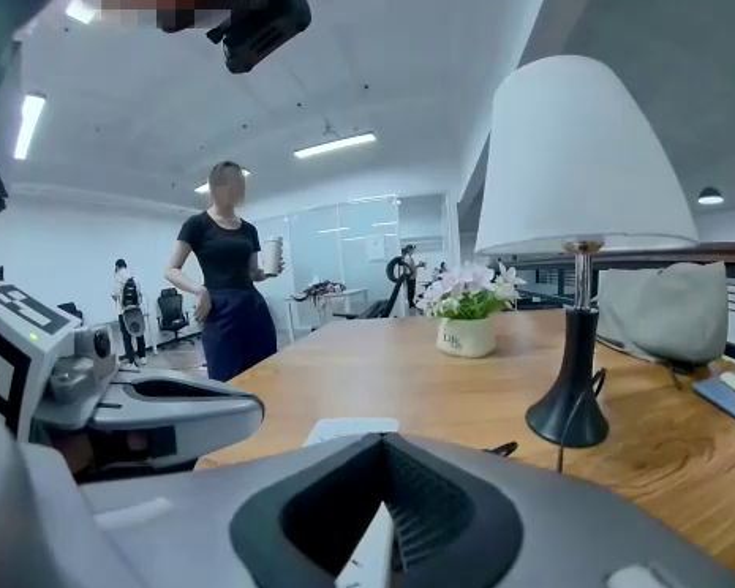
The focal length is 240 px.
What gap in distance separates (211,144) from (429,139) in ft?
12.754

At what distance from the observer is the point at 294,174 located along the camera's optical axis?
4461 millimetres

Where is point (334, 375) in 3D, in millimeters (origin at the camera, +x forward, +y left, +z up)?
(440, 65, -155)

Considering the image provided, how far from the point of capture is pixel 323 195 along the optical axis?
4435 millimetres

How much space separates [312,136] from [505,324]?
4538 millimetres

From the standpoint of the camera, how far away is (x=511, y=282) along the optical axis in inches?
16.66

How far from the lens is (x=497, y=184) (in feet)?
0.613

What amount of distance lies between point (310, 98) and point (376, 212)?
7.079 feet

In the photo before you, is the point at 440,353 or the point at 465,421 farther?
the point at 440,353

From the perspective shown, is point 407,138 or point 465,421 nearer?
point 465,421

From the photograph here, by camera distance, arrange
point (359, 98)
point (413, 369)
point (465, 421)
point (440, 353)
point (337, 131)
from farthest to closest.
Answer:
point (337, 131)
point (359, 98)
point (440, 353)
point (413, 369)
point (465, 421)

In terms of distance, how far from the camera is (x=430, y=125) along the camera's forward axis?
362.5 centimetres

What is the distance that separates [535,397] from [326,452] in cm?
31.9

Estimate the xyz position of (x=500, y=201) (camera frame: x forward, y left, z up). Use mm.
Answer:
(177, -108, 79)

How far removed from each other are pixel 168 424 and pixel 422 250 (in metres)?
4.663

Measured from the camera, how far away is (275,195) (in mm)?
4613

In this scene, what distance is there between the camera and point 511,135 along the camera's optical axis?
0.544 feet

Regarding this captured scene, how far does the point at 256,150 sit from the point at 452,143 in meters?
3.523

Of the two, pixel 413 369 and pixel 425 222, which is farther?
pixel 425 222

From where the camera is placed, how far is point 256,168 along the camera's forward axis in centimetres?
443.5

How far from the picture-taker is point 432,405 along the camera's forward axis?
0.296 m

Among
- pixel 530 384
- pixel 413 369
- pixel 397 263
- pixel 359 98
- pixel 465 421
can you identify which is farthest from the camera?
pixel 359 98

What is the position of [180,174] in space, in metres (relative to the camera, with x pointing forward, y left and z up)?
(4.010, 3.773, 2.485)
